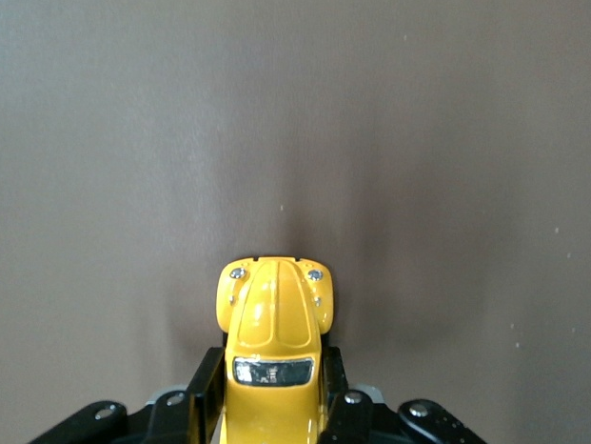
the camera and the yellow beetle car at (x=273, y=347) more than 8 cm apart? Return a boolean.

true

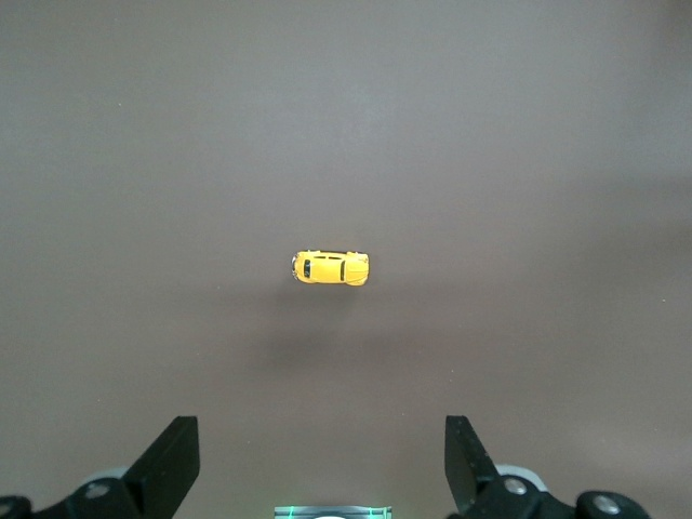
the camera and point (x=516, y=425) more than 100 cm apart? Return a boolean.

false

